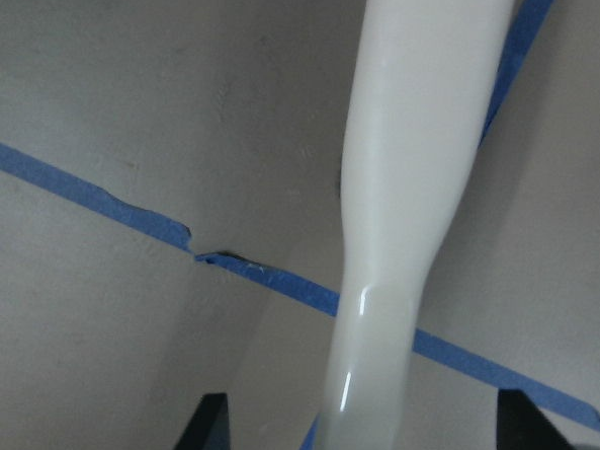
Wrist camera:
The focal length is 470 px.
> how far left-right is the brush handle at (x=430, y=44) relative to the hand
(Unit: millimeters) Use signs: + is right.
16
